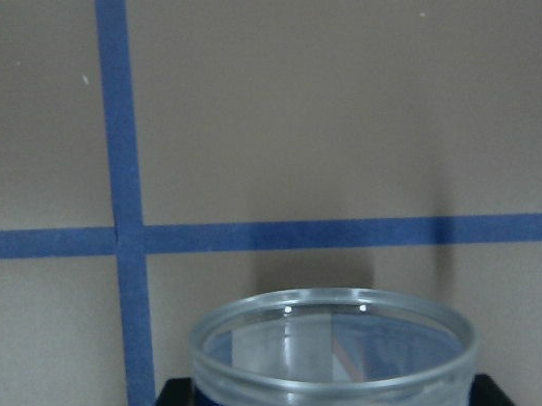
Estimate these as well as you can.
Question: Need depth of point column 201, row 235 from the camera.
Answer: approx. 167 mm

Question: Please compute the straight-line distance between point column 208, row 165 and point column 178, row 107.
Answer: approx. 22 mm

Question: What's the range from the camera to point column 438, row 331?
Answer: approx. 162 mm

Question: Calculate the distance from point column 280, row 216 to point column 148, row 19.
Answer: approx. 78 mm

